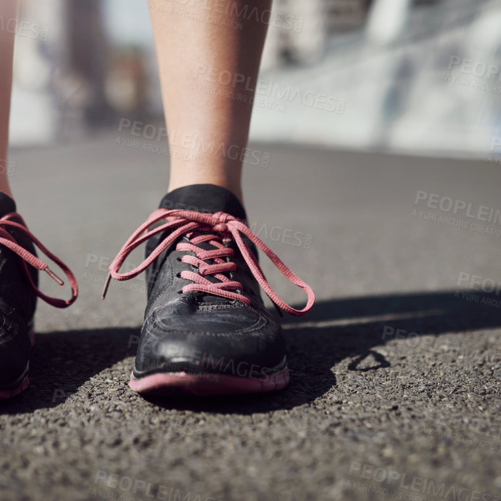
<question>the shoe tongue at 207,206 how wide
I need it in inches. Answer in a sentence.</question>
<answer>I'd say 2.7 inches.</answer>
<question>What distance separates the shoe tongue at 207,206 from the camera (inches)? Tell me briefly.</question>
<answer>Roughly 20.5 inches from the viewpoint.</answer>
